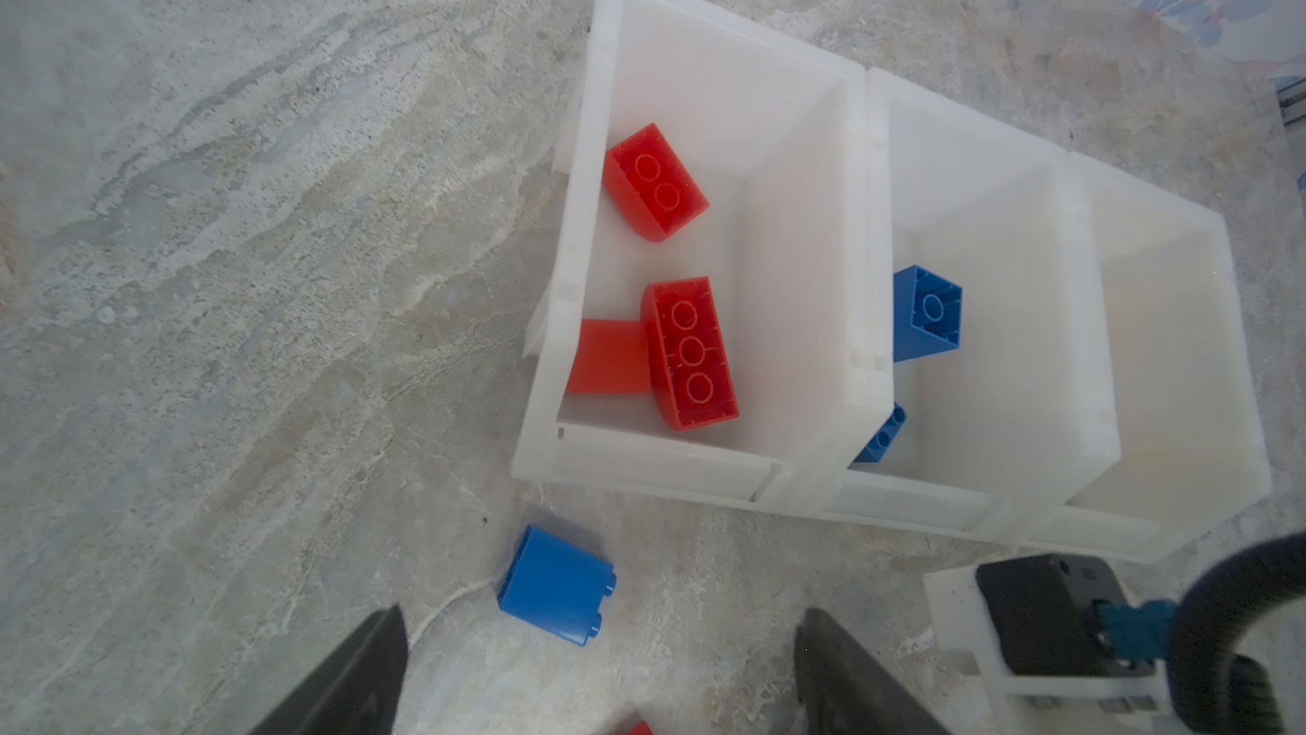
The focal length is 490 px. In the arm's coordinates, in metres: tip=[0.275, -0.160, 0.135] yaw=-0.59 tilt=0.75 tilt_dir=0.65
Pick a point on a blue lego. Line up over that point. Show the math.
Blue lego: pixel (559, 583)
Going straight down, the gripper lands at: (524, 550)
Offset right in the picture ≈ 0.014 m
Offset up in the picture ≈ -0.012 m
Picture right, in the arm's axes = (cos(yaw), sin(yaw)) = (cos(-0.59), sin(-0.59)) = (0.831, -0.556)
Picture up, in the arm's axes = (-sin(yaw), cos(yaw)) = (0.556, 0.831)
Move = offset right * picture right + offset up * picture up = 0.014 * (0.831, -0.556) + (-0.012) * (0.556, 0.831) = (0.005, -0.018) m
New position = tip + move = (0.275, -0.160) + (0.005, -0.018) = (0.280, -0.178) m
Length of the move = sqrt(0.005^2 + (-0.018)^2) = 0.019 m
Lined up already (within 0.02 m)? 0.019 < 0.02, so yes
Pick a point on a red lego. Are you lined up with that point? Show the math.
Red lego: pixel (651, 187)
Going straight down, the gripper lands at: (524, 550)
Offset right in the picture ≈ 0.054 m
Offset up in the picture ≈ 0.154 m
Picture right, in the arm's axes = (cos(yaw), sin(yaw)) = (cos(-0.59), sin(-0.59)) = (0.831, -0.556)
Picture up, in the arm's axes = (-sin(yaw), cos(yaw)) = (0.556, 0.831)
Move = offset right * picture right + offset up * picture up = 0.054 * (0.831, -0.556) + 0.154 * (0.556, 0.831) = (0.130, 0.098) m
New position = tip + move = (0.275, -0.160) + (0.130, 0.098) = (0.405, -0.062) m
Length of the move = sqrt(0.130^2 + 0.098^2) = 0.163 m
Lined up (within 0.02 m)? 0.163 >= 0.02, so no
